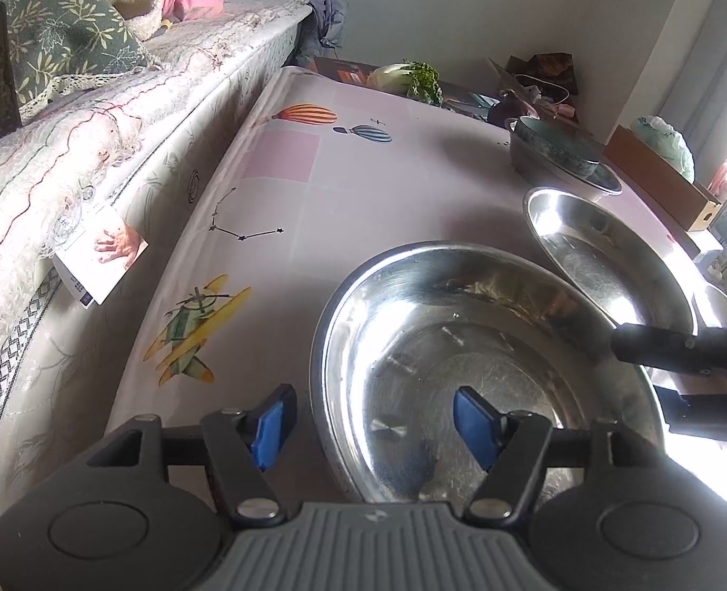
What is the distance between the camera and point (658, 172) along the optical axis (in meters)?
0.871

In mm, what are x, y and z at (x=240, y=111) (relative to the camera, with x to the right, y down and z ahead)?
(-236, -351, 668)

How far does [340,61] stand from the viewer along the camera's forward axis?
0.794m

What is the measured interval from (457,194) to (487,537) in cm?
33.0

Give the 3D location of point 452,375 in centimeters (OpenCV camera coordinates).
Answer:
(4.4, 3.9, 18.6)

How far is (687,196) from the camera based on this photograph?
0.802 metres

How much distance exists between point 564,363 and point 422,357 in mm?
82

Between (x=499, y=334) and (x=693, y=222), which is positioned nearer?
(x=499, y=334)

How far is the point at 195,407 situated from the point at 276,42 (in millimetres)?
1031

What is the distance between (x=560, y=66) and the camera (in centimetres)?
149.3

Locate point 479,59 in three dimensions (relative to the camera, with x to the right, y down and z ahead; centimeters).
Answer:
(56.9, -118.6, 165.1)

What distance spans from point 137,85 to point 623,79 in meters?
1.792

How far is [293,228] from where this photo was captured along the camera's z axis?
0.254m

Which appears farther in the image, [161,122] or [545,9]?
[545,9]

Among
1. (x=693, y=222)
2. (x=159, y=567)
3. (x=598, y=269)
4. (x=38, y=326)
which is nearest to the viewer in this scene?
(x=159, y=567)

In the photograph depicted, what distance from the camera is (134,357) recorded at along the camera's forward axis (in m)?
0.190

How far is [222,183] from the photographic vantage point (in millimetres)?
299

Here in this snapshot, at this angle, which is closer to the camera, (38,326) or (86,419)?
(38,326)

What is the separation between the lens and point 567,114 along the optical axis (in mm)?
1461

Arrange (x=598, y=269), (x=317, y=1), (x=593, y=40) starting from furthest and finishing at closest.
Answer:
(x=593, y=40), (x=317, y=1), (x=598, y=269)

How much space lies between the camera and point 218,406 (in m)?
0.160

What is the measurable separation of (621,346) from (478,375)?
0.240ft

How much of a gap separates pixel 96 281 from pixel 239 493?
0.619ft
